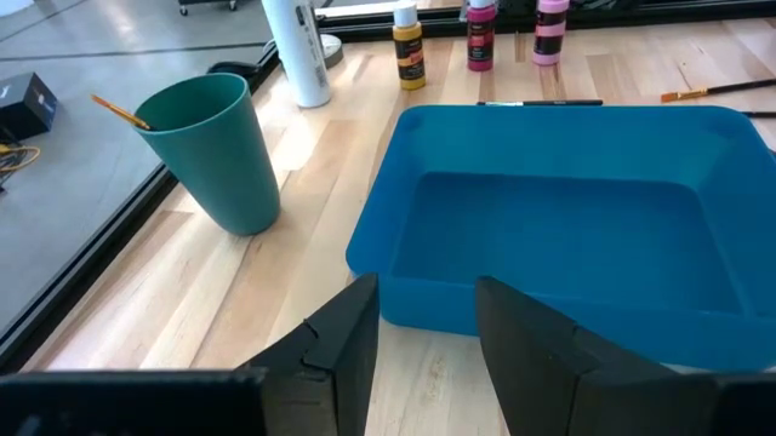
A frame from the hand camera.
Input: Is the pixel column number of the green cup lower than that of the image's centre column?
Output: yes
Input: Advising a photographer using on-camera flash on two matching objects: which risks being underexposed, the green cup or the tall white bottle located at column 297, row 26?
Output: the tall white bottle
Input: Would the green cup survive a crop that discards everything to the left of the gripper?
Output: no
